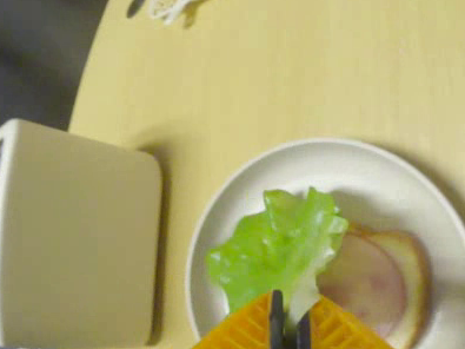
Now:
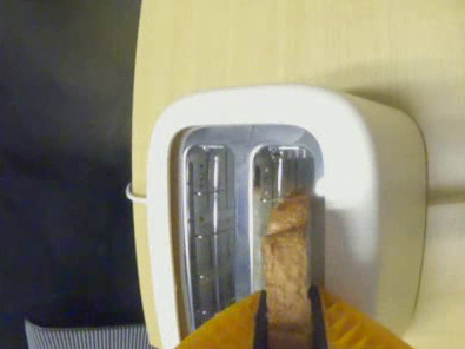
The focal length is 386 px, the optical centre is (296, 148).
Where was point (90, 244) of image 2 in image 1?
hidden
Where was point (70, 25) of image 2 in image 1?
[46, 102]
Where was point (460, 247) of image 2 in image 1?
[185, 267]
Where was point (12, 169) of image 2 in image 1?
out of view
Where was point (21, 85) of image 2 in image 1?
hidden
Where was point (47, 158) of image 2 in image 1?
hidden
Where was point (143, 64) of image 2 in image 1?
[72, 132]
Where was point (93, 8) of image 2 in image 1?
[64, 91]
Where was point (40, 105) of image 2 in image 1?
hidden
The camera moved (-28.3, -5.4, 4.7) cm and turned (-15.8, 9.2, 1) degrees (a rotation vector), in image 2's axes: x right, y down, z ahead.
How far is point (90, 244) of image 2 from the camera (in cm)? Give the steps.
In image 1: hidden, so can't triangulate
Depth: about 60.8 cm
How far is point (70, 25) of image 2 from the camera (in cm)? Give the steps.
In image 1: (46, 102)
Lens distortion: too large to triangulate
Depth: about 50.2 cm
